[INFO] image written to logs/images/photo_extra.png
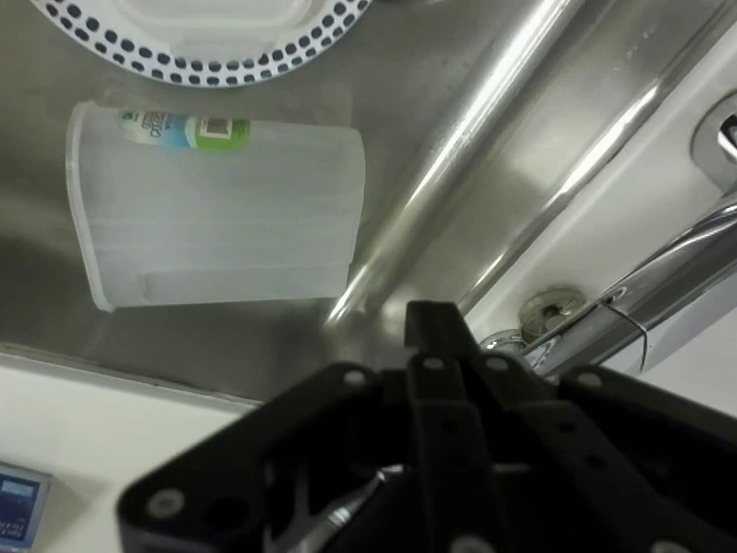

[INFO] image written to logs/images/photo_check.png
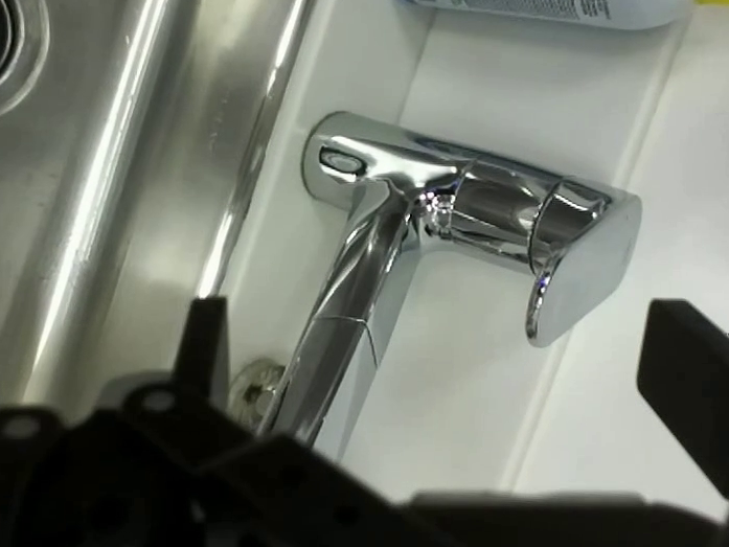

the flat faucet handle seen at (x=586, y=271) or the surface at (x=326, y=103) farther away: the surface at (x=326, y=103)
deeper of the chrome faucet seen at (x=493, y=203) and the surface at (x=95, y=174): the surface at (x=95, y=174)
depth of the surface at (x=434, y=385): 48 cm
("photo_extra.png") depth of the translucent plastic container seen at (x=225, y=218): 41 cm
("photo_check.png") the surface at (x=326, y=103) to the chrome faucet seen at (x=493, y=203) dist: 13 cm
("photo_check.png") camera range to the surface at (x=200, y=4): 48 cm
